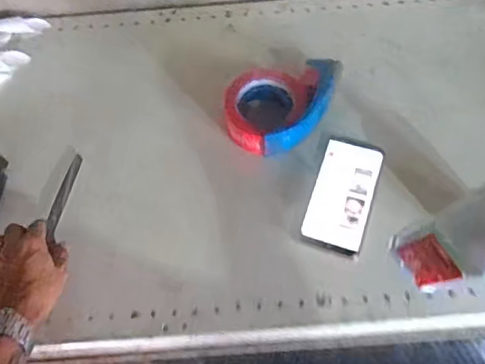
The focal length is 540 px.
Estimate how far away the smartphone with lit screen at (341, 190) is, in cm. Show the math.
Edge pixels: (361, 142), (327, 249)
True size ≈ 14.4 cm
Size in pixels = √((361 − 327)² + (249 − 142)²) = 112 px
Depth = focal length × true size ÷ size in pixels = 540 × 14.4 ÷ 112 = 69.4 cm
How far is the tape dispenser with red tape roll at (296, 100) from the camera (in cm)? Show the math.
Edge pixels: (223, 101), (331, 101)
True size ≈ 14.7 cm
Size in pixels = 331 − 223 = 108 px
Depth = focal length × true size ÷ size in pixels = 540 × 14.7 ÷ 108 = 73.5 cm
